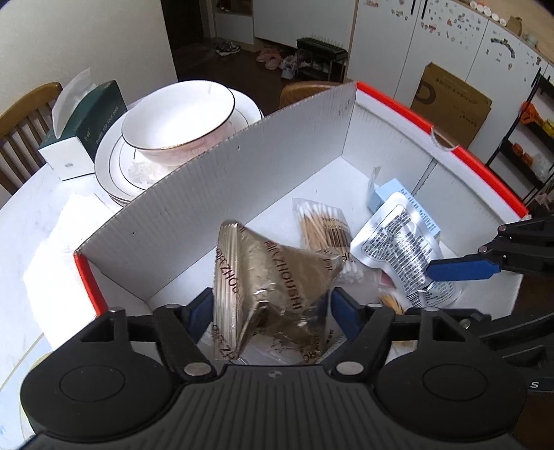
Operator: how far away is the red-and-white cardboard box at <214, 194> from the camera in this shot
Use a full sentence.
Robot: The z-distance from the camera to the red-and-white cardboard box at <214, 194> is 19.2 cm.
Operator: what depth is the spot at <70, 271> at
Use a full sentence.
Robot: In camera coordinates, the spot at <70, 271> has a depth of 22.3 cm.
Operator: How much distance separates the camera from the green tissue box at <83, 125>? Use a full sentence.
Robot: Measured from the camera, the green tissue box at <83, 125> is 24.9 cm away.
Operator: closer one? the spot at <169, 19> / the gold foil packet at <273, 287>
Use a full sentence.
Robot: Between the spot at <169, 19> and the gold foil packet at <273, 287>, the lens is nearest to the gold foil packet at <273, 287>.
Operator: What distance is there between the green tissue box at <83, 125> and the gold foil packet at <273, 287>? Use a full sentence.
Robot: In the real scene, the green tissue box at <83, 125> and the gold foil packet at <273, 287> are separated by 32.4 cm, point to point.
Operator: Work out how far the bowl at <180, 118> is from the camera's viewpoint. Use a full sentence.
Robot: The distance from the camera to the bowl at <180, 118> is 24.6 cm.
